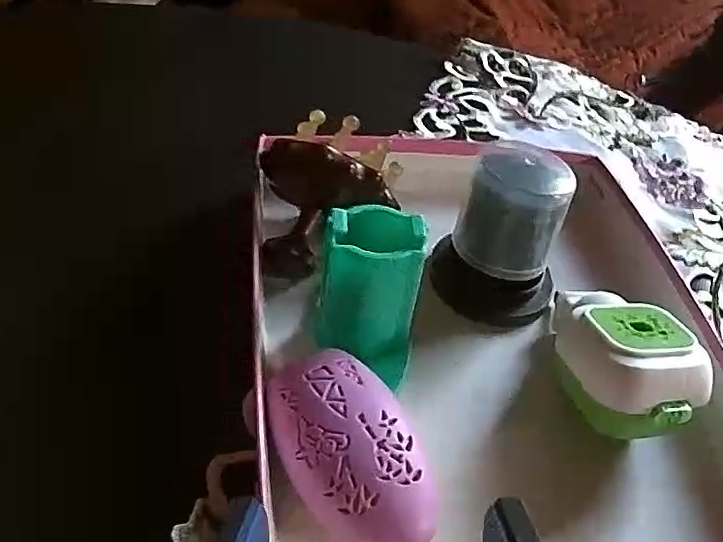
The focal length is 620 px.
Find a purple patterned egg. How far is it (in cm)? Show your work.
Pixel: (346, 442)
Edge pixels: (295, 490), (410, 425)
Size in pixels = √((410 − 295)² + (490 − 425)²) = 132 px
Physical size ≈ 4.0 cm
Depth = focal length × physical size ÷ size in pixels = 620 × 4.0 ÷ 132 = 18.8 cm
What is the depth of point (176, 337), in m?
0.23
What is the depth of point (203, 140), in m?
0.32
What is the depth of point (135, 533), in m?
0.18
